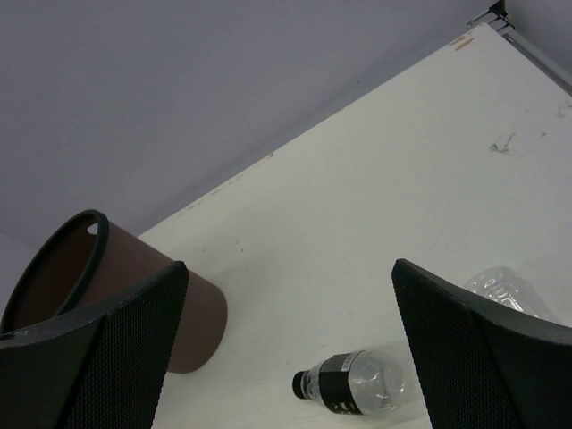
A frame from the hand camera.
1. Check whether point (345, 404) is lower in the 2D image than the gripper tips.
yes
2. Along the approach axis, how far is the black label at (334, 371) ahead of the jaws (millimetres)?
31 millimetres
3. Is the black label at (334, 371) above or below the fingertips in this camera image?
below
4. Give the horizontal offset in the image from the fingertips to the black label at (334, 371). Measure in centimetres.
right by 4.5 centimetres
